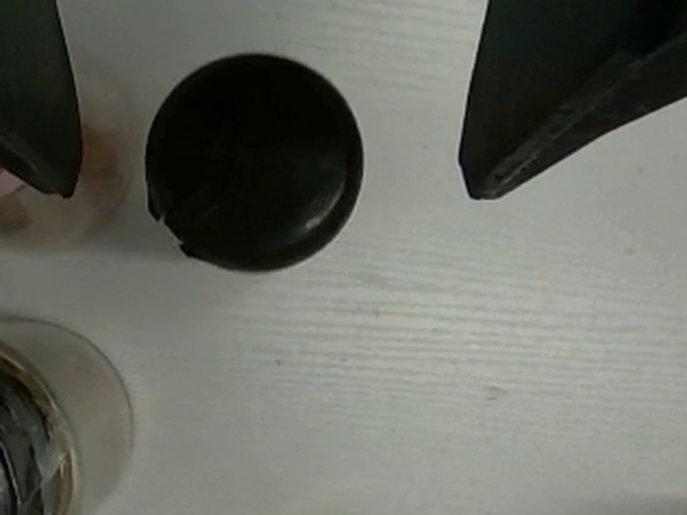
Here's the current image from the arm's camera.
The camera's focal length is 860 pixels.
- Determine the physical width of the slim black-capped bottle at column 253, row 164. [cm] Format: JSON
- {"value_cm": 4.0}
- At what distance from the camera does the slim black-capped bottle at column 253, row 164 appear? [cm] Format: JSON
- {"value_cm": 15.6}
